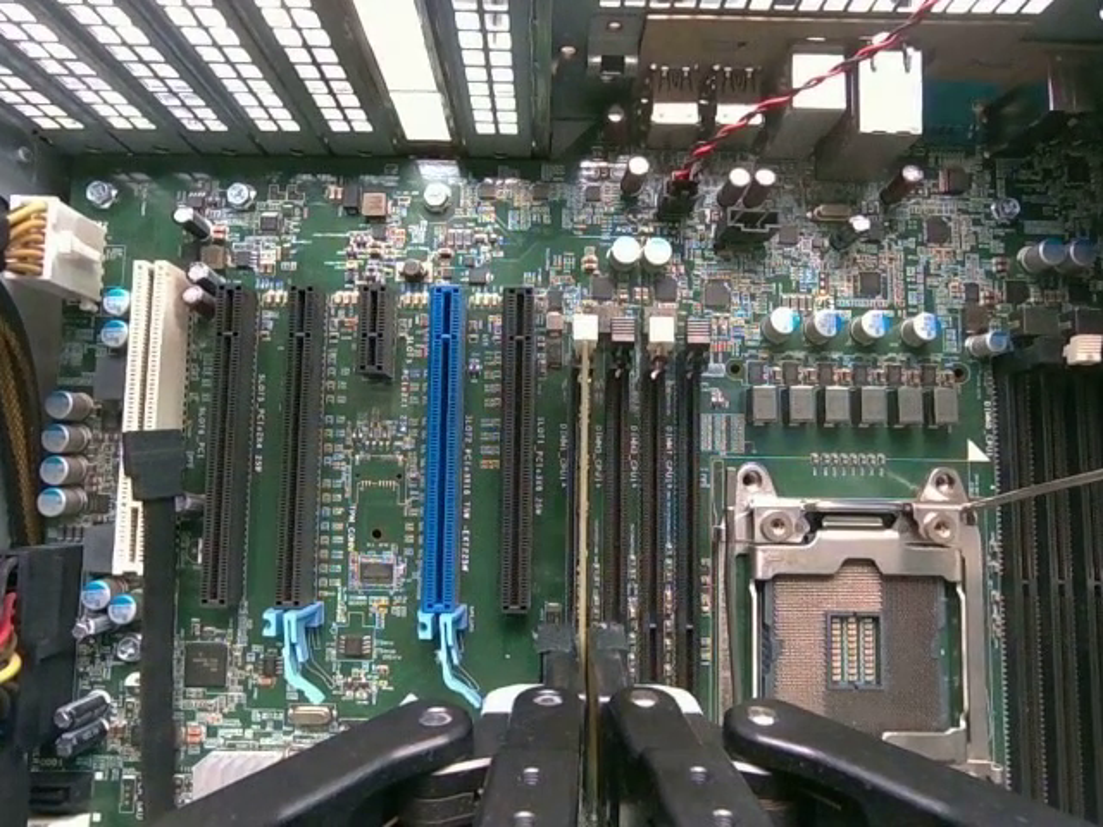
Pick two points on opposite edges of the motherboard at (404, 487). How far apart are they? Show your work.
Physical size: about 27.1 cm
Endpoints: (44, 494), (997, 477)
Apparent size = sqrt((997 - 44)^2 + (494 - 477)^2) = 953 px
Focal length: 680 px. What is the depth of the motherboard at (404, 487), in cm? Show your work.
Depth = focal length * physical size / apparent size = 680 * 27.1 / 953 = 19.3 cm
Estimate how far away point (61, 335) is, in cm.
19.8
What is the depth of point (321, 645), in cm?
19.1
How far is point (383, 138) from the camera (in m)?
0.194
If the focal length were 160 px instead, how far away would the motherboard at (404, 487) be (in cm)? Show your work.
Depth = focal length * physical size / apparent size = 160 * 27.1 / 953 = 4.5 cm
